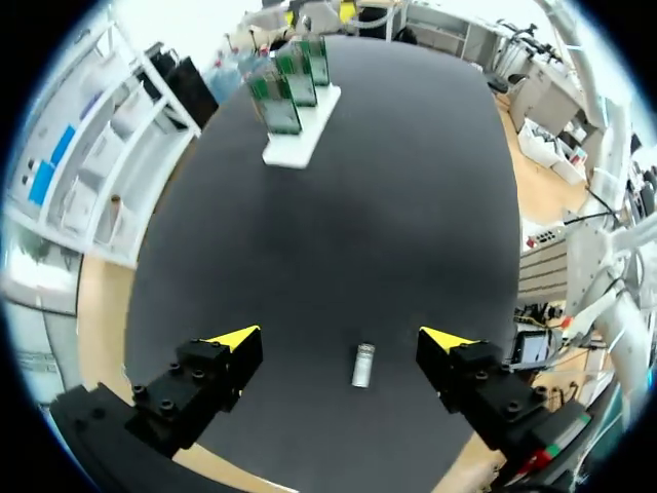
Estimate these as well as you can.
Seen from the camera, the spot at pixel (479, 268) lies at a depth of 10.4 inches.
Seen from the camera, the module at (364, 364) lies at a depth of 9.3 inches.
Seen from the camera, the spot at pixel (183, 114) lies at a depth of 41.4 inches.
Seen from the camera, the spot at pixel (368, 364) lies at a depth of 9.3 inches.
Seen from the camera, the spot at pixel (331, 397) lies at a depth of 9.1 inches.
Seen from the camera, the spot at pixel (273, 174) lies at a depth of 12.8 inches.
